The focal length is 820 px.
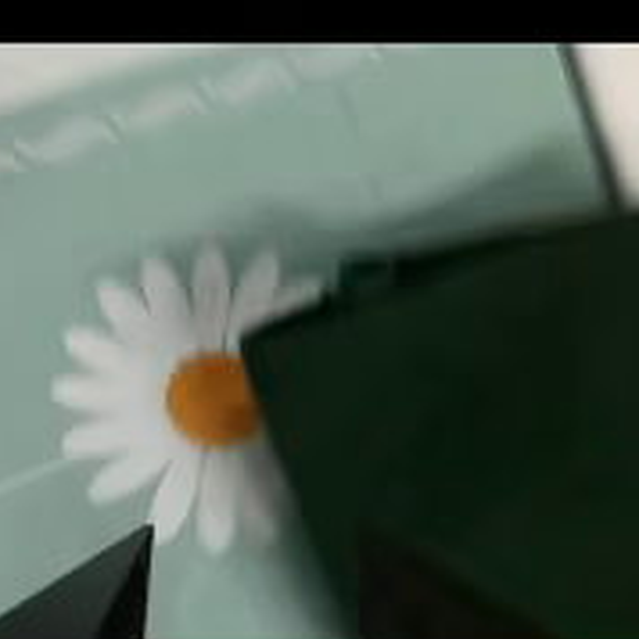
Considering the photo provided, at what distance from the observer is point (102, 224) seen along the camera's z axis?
31.8 cm

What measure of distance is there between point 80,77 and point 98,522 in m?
0.174

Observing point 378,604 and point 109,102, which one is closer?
point 378,604

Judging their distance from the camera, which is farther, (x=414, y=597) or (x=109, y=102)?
(x=109, y=102)

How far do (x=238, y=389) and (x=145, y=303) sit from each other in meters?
0.051

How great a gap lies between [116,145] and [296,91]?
0.075m

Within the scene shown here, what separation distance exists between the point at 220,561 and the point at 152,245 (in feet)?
0.435

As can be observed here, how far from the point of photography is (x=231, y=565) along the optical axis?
33.6cm

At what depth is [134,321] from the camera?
319 mm

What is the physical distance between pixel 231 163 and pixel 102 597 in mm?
220

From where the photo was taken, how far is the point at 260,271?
0.334 m

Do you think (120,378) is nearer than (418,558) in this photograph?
No

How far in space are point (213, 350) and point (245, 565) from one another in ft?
0.304

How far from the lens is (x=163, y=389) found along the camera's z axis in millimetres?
324

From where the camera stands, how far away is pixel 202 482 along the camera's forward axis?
330mm

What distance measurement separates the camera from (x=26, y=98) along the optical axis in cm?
31.5

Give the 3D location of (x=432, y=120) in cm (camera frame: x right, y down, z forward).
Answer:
(4.7, -8.3, 35.7)

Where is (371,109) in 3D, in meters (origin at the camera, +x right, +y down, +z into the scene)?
(0.021, -0.086, 0.349)

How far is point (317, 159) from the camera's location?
1.122 ft

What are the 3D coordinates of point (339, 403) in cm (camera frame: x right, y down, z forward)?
(0.7, 3.2, 30.7)

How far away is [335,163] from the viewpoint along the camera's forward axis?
0.344 meters
